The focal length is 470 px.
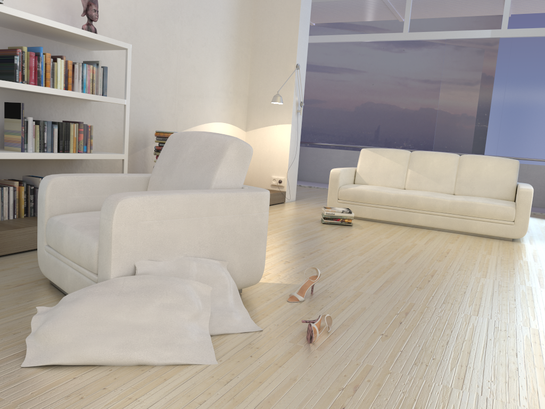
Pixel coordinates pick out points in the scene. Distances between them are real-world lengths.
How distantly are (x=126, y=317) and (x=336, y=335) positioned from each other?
2.99 ft

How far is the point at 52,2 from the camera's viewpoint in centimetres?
380

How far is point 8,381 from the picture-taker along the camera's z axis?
1.53m

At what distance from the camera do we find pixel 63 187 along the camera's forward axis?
2487mm

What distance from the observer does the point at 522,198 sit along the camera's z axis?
4.77m

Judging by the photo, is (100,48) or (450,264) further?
(100,48)

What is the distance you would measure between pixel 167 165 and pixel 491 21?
1474 centimetres

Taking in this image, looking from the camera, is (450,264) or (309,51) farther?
(309,51)

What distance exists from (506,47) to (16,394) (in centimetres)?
814

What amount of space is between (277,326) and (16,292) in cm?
131

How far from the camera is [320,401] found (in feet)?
5.08

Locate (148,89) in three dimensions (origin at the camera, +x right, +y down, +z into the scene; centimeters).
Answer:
(-129, -119, 490)

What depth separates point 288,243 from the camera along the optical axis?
13.0 feet

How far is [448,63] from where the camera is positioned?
7904mm

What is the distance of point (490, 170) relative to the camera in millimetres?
5429

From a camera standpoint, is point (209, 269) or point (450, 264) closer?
point (209, 269)

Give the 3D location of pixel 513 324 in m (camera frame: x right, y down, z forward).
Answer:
(1.23, 0.61, 2.41)

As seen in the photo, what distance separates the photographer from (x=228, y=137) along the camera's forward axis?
2.45m

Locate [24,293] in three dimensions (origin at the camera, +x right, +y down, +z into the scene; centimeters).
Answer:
(-123, 44, 234)

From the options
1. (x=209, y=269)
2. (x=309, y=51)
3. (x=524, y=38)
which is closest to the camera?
(x=209, y=269)

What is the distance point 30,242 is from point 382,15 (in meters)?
8.45

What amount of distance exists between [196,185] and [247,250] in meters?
0.43

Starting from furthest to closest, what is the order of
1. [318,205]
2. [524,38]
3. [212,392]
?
1. [524,38]
2. [318,205]
3. [212,392]
